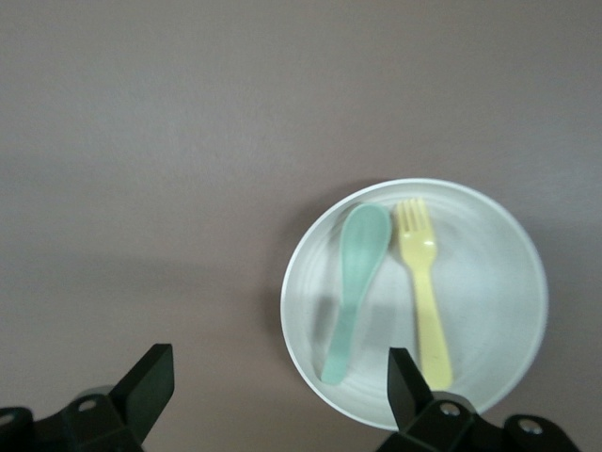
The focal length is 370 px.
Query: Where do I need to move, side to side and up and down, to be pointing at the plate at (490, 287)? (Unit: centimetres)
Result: 16.2 cm right and 0.4 cm up
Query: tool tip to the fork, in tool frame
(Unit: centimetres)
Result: 9.8 cm right, 4.8 cm up and 12.3 cm forward
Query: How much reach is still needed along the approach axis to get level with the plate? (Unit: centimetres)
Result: 13.3 cm
